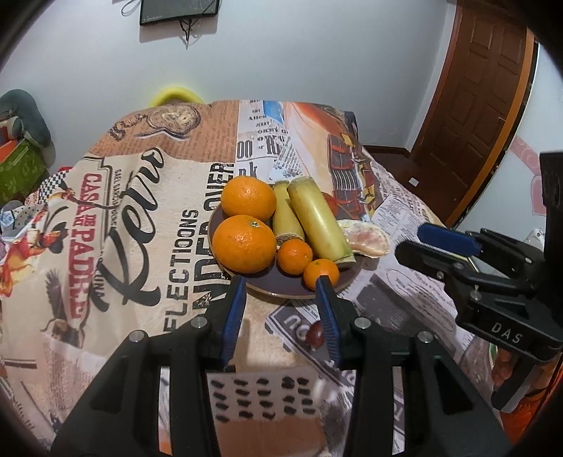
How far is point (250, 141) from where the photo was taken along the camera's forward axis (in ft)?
1.35

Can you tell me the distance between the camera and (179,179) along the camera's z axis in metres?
0.32

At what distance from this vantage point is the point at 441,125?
55.88 inches

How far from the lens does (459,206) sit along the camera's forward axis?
0.95m

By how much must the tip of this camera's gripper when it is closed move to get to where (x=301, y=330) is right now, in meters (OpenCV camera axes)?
(0.020, 0.066, 0.061)

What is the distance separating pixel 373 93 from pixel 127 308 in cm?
183.2

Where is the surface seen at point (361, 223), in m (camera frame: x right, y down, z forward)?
(0.098, -0.004, 0.254)

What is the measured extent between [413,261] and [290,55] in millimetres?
1332

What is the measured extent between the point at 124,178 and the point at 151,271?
0.624 feet

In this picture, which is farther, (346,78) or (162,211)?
(346,78)

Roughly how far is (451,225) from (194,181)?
137.7cm

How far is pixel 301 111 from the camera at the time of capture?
49.0 cm

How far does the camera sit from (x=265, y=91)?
3.652ft

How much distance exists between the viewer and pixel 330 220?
0.759 feet

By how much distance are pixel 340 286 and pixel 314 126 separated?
38.2 centimetres

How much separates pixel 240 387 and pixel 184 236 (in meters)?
0.18

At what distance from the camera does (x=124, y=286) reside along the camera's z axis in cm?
18.3

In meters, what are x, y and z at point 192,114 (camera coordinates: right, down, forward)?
(-0.210, -0.265, 0.427)

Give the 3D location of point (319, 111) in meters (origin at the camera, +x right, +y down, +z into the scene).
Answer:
(0.099, -0.305, 0.509)

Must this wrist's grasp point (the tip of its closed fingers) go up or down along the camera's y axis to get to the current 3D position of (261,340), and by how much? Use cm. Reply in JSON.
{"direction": "down", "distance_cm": 7.1}

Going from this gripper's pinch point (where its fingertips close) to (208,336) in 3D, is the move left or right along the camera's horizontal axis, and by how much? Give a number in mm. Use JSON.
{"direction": "left", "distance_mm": 27}

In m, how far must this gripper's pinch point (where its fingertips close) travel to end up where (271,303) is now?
0.09

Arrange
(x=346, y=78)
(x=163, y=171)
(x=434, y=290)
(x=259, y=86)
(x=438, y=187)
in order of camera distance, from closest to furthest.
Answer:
1. (x=434, y=290)
2. (x=163, y=171)
3. (x=259, y=86)
4. (x=346, y=78)
5. (x=438, y=187)

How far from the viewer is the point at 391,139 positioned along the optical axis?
1.78 m

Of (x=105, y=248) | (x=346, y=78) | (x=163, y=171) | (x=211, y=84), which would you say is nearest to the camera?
(x=105, y=248)

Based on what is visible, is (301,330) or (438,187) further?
(438,187)

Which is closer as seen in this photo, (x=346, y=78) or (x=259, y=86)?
(x=259, y=86)
